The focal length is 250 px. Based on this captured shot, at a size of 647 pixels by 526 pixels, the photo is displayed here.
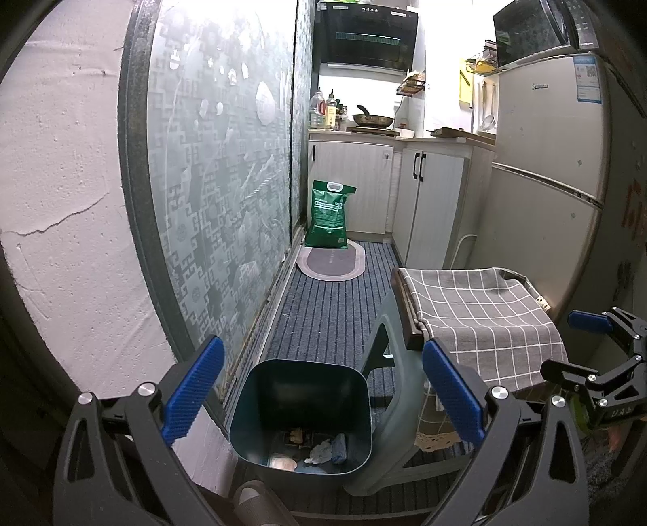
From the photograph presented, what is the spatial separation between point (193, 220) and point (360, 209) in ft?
4.44

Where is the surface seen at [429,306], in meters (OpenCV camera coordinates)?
(0.163, 0.057, 0.347)

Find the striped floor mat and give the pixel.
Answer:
(332, 307)

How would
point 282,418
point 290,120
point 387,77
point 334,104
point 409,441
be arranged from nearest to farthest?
point 409,441 < point 282,418 < point 290,120 < point 334,104 < point 387,77

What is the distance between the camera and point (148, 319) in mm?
225

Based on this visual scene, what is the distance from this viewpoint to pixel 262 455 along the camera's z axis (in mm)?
446

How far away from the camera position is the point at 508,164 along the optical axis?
470mm

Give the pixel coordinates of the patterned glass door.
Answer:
(218, 170)

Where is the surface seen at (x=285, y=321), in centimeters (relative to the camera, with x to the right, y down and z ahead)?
(-14.1, 21.5, 96.9)

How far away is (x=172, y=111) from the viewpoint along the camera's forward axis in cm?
25.5

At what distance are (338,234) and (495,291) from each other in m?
1.21

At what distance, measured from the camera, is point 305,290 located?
1.17 m

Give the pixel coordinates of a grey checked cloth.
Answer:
[481,319]

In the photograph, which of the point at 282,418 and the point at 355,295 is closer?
the point at 282,418

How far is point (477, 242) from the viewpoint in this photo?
660mm

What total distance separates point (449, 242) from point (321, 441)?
709 millimetres

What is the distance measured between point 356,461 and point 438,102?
1.78 m

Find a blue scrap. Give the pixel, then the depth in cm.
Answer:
(338, 445), 50.2 cm

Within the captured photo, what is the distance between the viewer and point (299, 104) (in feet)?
4.06

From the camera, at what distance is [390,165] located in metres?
1.44

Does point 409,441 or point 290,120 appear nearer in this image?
point 409,441
